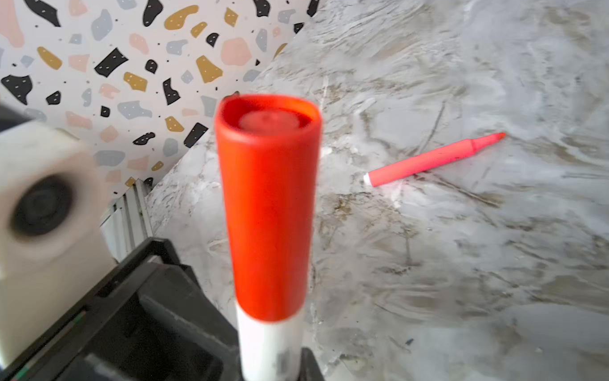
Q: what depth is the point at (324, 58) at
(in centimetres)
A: 47.6 centimetres
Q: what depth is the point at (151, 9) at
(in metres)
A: 0.475 metres
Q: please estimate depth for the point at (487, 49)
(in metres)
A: 0.344 metres
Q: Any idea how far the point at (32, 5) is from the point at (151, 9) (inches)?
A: 6.5 inches
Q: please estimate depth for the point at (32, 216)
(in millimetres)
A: 81 millimetres
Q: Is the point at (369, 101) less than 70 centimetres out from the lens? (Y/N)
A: Y
